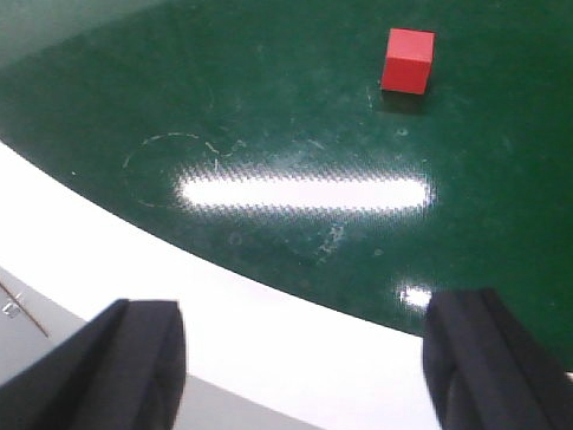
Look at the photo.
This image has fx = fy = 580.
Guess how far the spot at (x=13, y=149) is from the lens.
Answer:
43.2 cm
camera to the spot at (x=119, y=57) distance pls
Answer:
48.5 cm
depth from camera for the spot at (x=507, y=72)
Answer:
46.8 cm
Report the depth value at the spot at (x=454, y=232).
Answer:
38.3 cm
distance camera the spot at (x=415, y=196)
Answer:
40.0 cm
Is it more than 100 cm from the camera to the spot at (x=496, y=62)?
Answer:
Nope
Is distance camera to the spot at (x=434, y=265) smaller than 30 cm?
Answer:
Nope
